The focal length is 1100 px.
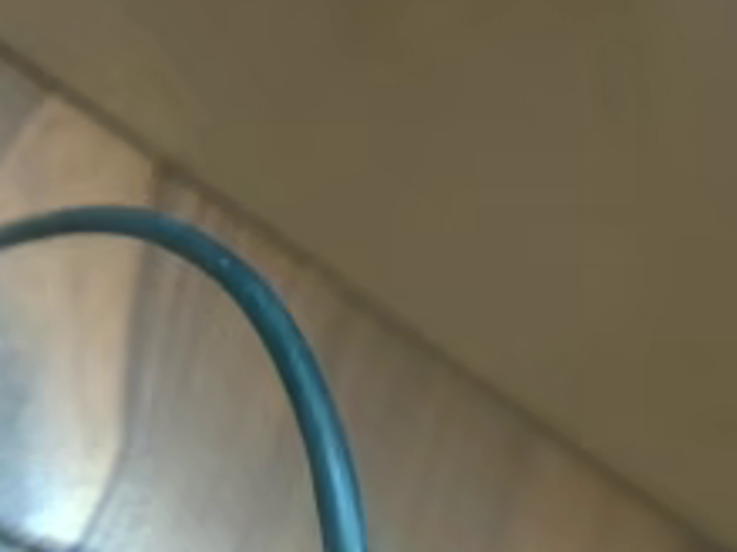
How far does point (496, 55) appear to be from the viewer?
1.207 ft

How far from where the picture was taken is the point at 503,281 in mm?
447

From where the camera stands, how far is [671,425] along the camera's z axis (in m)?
0.48

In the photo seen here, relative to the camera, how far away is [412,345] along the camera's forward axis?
0.51m

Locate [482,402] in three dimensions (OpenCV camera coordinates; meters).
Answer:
(0.056, 0.061, 0.530)

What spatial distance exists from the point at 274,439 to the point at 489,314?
10.6 centimetres

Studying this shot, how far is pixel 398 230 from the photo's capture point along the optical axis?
0.45 metres

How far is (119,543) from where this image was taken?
40.7cm

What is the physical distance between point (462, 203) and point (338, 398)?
11.6cm

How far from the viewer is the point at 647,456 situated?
1.663 feet

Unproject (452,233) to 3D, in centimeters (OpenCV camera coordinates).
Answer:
(3.3, -1.6, 43.6)

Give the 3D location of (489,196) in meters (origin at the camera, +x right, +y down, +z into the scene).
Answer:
(0.046, -0.030, 0.414)

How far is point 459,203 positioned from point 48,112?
0.18 metres

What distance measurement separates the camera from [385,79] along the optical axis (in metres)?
0.39

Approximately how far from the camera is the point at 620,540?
1.799 ft

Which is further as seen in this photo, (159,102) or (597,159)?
(159,102)

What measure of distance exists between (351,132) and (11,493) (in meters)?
0.18

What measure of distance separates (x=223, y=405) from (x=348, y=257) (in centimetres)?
8.2

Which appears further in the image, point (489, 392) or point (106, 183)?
point (489, 392)

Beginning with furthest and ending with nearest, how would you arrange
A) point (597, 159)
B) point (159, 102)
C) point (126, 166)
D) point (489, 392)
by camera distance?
point (489, 392) → point (126, 166) → point (159, 102) → point (597, 159)

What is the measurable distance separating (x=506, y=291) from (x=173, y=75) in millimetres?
159

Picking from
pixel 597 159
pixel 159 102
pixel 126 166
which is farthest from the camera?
pixel 126 166
